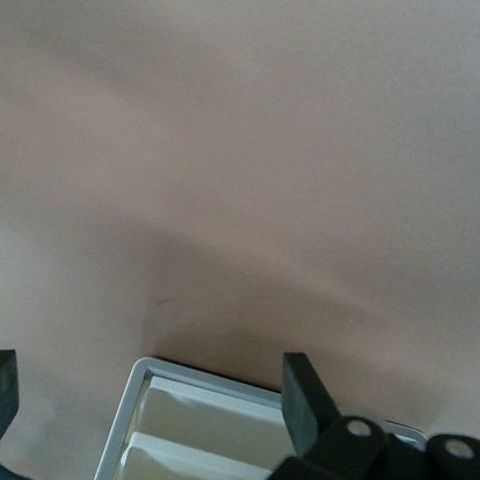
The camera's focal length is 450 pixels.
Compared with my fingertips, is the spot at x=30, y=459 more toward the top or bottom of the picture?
bottom
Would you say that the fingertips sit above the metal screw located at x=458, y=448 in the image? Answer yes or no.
yes
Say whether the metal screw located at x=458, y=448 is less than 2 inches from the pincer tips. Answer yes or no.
no
